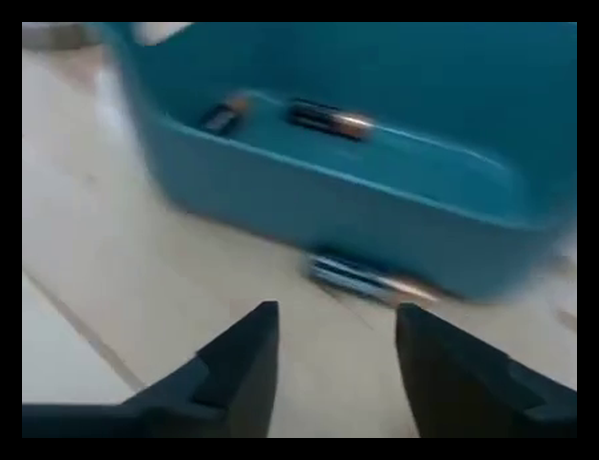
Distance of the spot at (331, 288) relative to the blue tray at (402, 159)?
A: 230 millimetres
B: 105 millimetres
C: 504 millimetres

B

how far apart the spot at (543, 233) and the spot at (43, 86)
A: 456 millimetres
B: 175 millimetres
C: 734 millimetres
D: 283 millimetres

D

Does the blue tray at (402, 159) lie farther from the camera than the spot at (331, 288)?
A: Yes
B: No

A

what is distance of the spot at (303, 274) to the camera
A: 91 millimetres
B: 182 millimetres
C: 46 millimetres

B

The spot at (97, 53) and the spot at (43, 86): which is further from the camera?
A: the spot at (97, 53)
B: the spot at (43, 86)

A

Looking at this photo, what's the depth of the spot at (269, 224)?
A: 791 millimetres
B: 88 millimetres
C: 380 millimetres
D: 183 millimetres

D

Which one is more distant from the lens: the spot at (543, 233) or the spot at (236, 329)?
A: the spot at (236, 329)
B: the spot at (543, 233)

B

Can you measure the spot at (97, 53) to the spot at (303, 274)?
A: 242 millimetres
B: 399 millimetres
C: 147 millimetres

A

